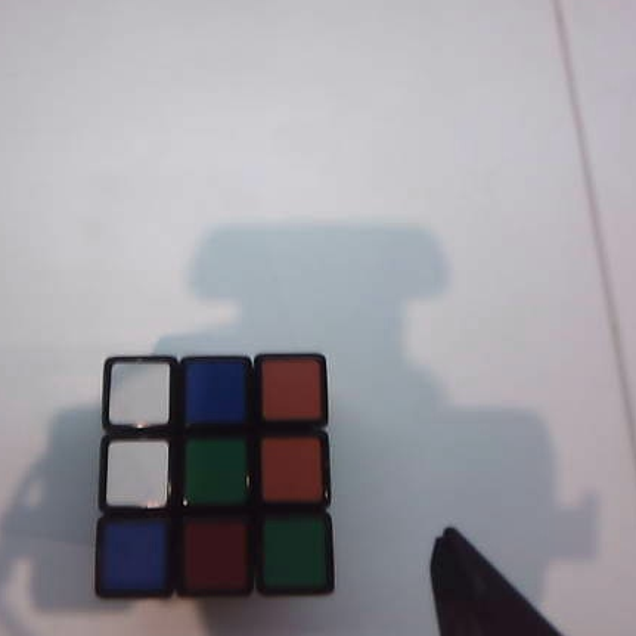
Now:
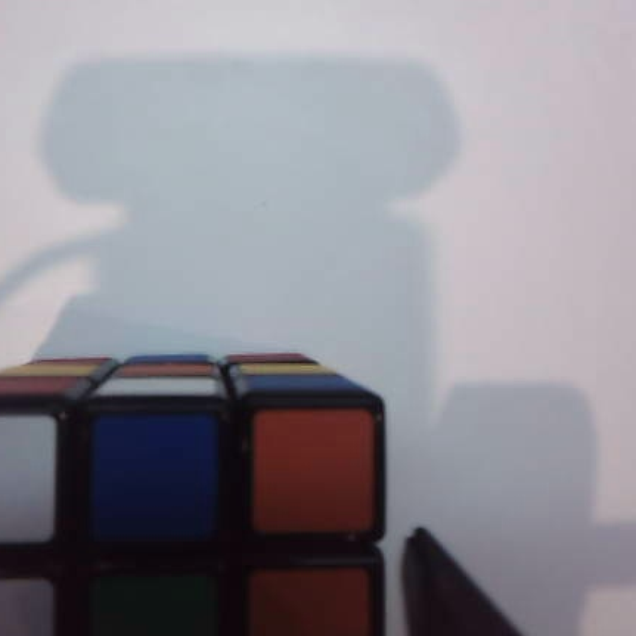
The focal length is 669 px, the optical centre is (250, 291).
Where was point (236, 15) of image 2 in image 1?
[257, 172]
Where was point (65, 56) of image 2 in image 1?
[160, 198]
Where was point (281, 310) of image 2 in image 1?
[287, 340]
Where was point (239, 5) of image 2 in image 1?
[258, 166]
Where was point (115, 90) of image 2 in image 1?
[188, 216]
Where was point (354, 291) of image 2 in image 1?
[332, 328]
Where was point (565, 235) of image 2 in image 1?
[462, 291]
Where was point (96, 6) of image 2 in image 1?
[177, 170]
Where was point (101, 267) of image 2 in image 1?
[179, 317]
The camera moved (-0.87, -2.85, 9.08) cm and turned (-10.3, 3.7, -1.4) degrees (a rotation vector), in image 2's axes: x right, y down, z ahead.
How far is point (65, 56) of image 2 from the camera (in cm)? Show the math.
Same point in image 1: (160, 198)
Lens distortion: small
Corrected for the turn = (160, 198) rotated by (10.3, -3.7, 1.4) degrees = (115, 66)
Shift in x = 115 - 65 = 50 px
Pixels from centre = 115 - 250 = -135 px
Depth = (focal length · move right - pixels from centre · move ahead) / shift = (669 · (-0.87) - (-135) · 9.08) / 50 = (-582.03 - (-1225.8)) / 50 = 643.77 / 50 = 12.9 cm
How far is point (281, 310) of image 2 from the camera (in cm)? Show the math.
Same point in image 1: (287, 340)
Lens distortion: small
Corrected for the turn = (287, 340) rotated by (10.3, -3.7, 1.4) degrees = (244, 220)
Shift in y = 220 - 310 = -90 px
Pixels from centre = 220 - 291 = -71 px
Depth = (focal length · move down - pixels from centre · move ahead) / shift = (669 · (-2.85) - (-71) · 9.08) / (-90) = (-1906.65 - (-644.68)) / (-90) = -1261.97 / (-90) = 14.0 cm
